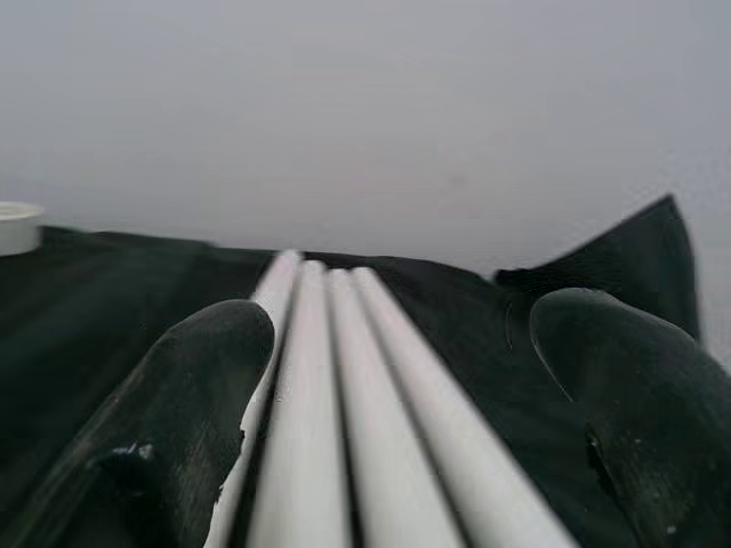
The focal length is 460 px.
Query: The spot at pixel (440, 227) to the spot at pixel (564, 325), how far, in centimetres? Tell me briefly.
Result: ~49.8 cm
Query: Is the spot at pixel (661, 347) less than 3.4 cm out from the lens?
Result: no
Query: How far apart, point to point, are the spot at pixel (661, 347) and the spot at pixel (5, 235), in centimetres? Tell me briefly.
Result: Somewhere around 47.9 cm.
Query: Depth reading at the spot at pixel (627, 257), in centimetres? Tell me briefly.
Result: That's 46.2 cm.
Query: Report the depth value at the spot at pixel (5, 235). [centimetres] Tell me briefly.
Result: Approximately 39.2 cm.
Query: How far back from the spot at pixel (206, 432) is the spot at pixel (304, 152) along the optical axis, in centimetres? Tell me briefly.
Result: Depth difference is 47.5 cm.
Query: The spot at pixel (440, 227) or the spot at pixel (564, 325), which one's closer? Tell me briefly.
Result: The spot at pixel (564, 325), I think.
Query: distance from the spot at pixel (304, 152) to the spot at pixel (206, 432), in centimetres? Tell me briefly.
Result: The distance is about 50.4 cm.
